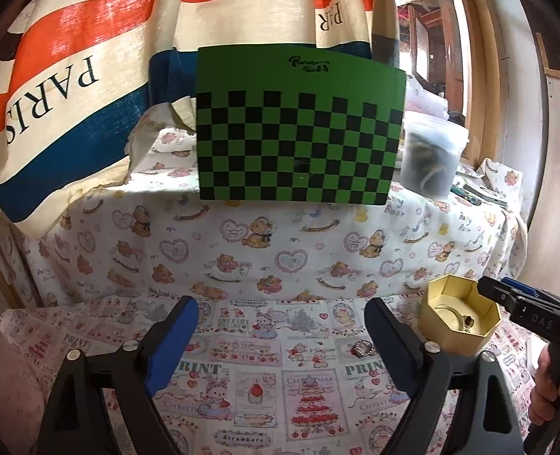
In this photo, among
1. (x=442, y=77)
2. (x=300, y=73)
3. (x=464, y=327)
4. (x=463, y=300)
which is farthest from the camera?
(x=442, y=77)

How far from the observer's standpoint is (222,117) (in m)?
0.16

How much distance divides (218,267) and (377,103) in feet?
0.75

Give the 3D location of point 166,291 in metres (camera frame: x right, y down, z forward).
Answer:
(-0.148, 0.082, 0.261)

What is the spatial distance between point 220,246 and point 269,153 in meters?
0.11

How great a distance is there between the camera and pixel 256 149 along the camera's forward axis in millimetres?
173

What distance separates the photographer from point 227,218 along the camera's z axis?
22.2cm

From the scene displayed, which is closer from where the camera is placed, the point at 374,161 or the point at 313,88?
the point at 313,88

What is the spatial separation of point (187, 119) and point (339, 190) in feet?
0.52

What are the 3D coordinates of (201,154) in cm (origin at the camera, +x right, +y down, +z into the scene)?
(-6.3, -6.0, 17.1)

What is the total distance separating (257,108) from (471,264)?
0.40 metres

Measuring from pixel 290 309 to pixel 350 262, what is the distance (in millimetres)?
92

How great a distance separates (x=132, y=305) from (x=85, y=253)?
0.325 feet

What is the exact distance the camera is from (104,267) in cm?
23.7

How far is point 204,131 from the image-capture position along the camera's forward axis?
0.530 ft

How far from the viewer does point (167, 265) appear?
9.59 inches

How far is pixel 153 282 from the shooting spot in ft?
0.83

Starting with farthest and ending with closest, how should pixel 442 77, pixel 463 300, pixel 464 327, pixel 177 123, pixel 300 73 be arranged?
pixel 442 77, pixel 463 300, pixel 464 327, pixel 177 123, pixel 300 73

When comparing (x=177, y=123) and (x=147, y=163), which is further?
(x=147, y=163)

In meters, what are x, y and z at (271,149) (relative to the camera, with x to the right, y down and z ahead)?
(-0.007, -0.062, 0.174)

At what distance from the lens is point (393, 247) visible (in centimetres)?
25.5

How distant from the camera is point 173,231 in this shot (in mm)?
225
